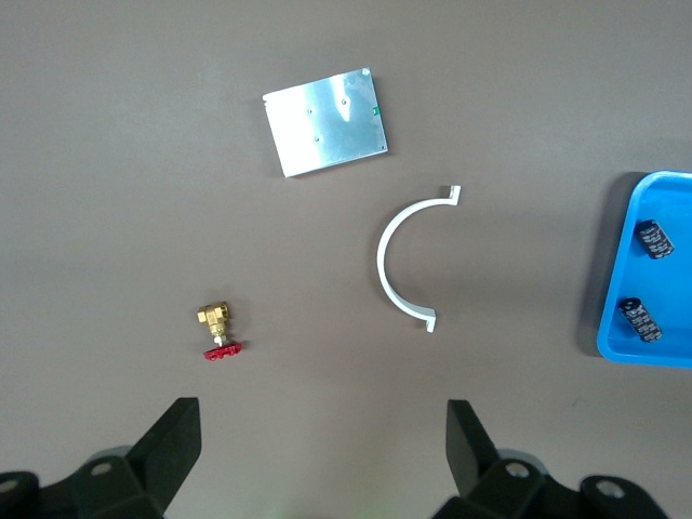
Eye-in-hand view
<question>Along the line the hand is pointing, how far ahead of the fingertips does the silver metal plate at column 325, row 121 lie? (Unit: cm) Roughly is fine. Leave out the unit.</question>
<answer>35</answer>
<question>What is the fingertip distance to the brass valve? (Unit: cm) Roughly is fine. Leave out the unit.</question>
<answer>44</answer>
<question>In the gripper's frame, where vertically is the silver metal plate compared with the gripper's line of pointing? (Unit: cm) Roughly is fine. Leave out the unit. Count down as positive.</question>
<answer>-20</answer>
